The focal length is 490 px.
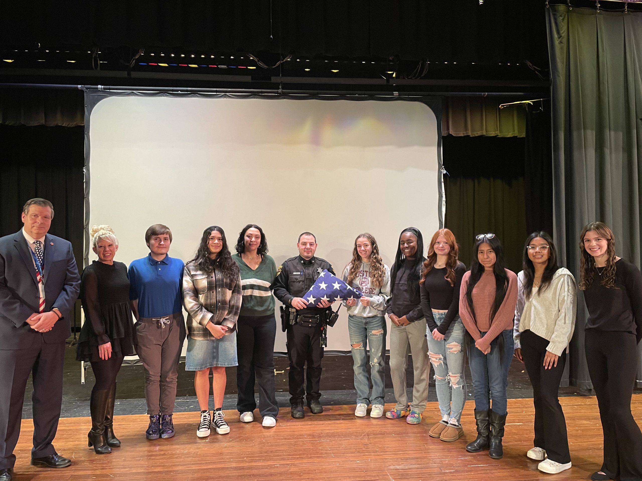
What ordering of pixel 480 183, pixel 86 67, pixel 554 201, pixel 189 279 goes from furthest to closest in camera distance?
pixel 480 183, pixel 86 67, pixel 554 201, pixel 189 279

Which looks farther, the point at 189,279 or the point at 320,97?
the point at 320,97

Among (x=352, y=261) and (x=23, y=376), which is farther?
(x=352, y=261)

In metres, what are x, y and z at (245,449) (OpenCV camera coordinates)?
(-0.53, 1.47, 3.42)

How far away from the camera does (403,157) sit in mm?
5422

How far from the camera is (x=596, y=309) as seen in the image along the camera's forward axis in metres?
2.88

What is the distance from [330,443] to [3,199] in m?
7.05

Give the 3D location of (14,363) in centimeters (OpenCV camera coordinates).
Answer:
(-191, 77, 303)

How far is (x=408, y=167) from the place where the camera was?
543 cm

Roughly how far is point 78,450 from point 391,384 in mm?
2942

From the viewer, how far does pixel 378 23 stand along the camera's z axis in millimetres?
4953

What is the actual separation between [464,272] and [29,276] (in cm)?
296

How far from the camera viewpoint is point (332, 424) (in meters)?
3.90

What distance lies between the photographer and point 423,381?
392 cm

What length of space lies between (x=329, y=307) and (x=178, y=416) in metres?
1.60

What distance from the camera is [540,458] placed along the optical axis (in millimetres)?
3152

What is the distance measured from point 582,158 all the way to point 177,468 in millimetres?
4622

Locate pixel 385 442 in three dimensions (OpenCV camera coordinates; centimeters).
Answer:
(46, 146, 350)

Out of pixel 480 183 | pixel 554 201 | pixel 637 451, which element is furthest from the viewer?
pixel 480 183

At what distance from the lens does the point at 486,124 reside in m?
7.30

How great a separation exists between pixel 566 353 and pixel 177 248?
384 cm

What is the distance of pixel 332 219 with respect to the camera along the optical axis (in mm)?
5402
